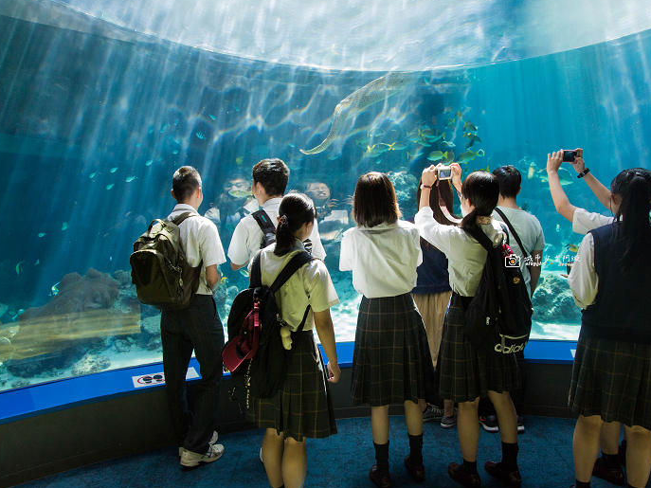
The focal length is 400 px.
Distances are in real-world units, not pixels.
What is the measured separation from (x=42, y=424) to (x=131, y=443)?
1.97 ft

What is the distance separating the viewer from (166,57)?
26.9 feet

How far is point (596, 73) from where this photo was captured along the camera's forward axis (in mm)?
13248

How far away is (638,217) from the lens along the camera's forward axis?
1786mm

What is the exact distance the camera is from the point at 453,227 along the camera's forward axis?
2.28 metres

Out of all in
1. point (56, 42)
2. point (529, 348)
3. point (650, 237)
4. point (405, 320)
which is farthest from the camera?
point (56, 42)

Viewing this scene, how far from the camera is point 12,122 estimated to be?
18.9 feet

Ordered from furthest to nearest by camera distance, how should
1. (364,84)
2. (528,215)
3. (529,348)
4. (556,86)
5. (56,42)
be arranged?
1. (556,86)
2. (364,84)
3. (56,42)
4. (529,348)
5. (528,215)

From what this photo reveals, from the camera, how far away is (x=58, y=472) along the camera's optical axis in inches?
109

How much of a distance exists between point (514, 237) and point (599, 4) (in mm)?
7414

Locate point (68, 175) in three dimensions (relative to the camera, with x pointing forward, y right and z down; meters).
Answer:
(7.42, -4.67, -1.23)

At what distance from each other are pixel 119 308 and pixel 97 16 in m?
4.74

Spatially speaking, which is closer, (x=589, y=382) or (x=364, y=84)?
(x=589, y=382)

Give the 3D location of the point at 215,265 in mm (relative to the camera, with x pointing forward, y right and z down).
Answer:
(2712, -736, 148)

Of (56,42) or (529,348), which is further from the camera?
(56,42)

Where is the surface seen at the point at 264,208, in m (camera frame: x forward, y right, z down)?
(2.69, -0.40, -0.23)

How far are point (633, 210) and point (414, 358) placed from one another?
133cm

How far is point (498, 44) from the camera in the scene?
877 centimetres

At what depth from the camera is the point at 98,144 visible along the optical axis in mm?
8366

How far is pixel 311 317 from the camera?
79.5 inches

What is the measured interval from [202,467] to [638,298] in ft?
9.19

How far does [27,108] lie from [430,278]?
605 centimetres

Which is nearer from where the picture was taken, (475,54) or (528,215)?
(528,215)
